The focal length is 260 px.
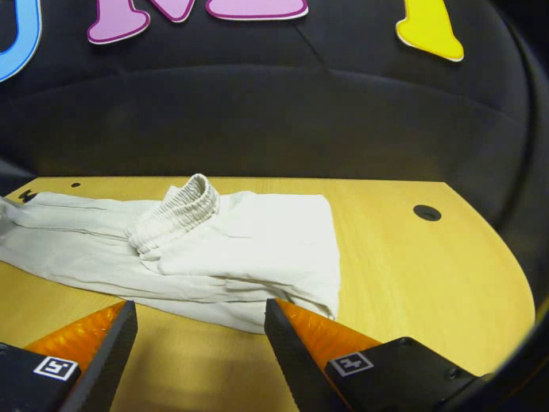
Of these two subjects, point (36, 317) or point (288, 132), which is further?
point (288, 132)

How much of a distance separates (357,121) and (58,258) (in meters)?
0.542

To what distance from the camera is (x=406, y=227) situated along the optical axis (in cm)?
35.0

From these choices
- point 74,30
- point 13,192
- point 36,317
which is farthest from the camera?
point 13,192

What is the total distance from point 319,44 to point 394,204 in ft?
1.014

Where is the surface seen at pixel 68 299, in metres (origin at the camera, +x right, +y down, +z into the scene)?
(-0.231, 0.135, 0.209)

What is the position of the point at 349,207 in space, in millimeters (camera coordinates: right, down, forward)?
(126, 3, 408)

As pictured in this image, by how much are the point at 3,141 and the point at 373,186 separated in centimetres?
91.9

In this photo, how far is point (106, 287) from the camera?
23.4 cm

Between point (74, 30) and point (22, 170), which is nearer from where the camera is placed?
point (74, 30)

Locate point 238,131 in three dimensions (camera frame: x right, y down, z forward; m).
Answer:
(-0.059, -0.151, 0.437)

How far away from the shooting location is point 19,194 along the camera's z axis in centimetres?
41.8

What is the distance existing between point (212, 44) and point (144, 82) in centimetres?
14.2

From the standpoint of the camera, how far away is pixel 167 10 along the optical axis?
25.8 centimetres

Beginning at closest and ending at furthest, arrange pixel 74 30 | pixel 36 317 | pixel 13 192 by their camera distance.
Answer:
pixel 36 317, pixel 74 30, pixel 13 192

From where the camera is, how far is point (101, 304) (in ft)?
0.713

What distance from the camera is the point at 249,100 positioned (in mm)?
390

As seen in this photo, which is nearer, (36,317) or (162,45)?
(36,317)

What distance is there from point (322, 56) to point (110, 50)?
13.89 inches

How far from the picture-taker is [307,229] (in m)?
0.326

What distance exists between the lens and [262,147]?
0.463 m

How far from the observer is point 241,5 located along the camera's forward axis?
0.270 metres

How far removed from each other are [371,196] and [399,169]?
0.115 m
